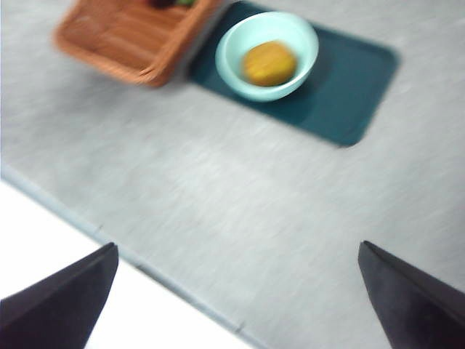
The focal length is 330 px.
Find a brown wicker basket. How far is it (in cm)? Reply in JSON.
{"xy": [131, 37], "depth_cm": 51.7}
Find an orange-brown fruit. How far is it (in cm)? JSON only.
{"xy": [269, 63], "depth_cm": 41.6}
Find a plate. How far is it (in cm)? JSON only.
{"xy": [348, 87], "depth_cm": 43.7}
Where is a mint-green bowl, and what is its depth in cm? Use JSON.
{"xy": [232, 50], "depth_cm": 43.4}
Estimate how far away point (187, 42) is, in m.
0.481
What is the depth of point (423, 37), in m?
0.448
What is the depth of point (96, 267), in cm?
10.6
